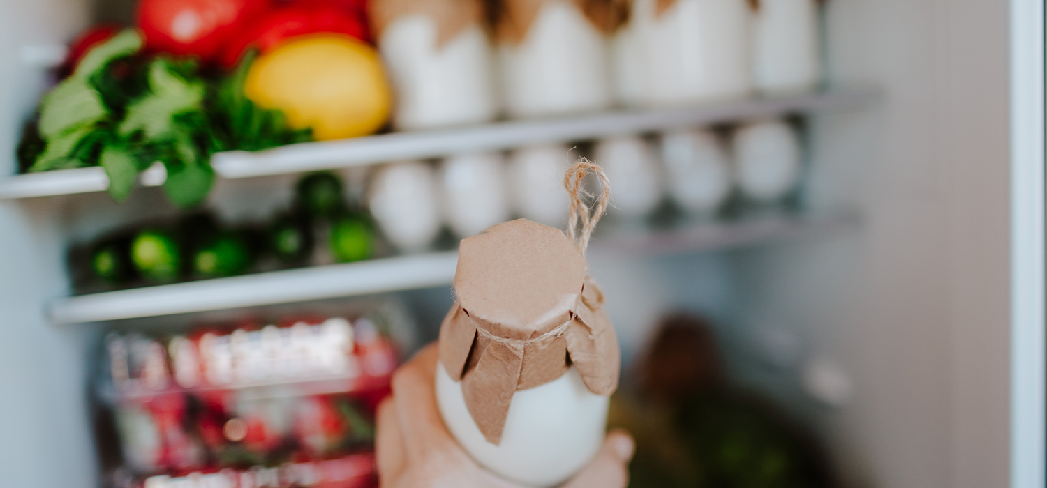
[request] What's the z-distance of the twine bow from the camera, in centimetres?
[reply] 23.9 centimeters
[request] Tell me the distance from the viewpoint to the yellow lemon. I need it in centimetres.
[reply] 38.1 centimeters
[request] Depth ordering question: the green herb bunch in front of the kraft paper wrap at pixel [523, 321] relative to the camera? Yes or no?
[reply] No
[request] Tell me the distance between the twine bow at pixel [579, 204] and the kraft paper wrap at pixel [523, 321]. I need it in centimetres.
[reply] 6.2 centimeters
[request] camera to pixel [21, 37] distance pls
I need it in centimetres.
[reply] 40.1 centimeters
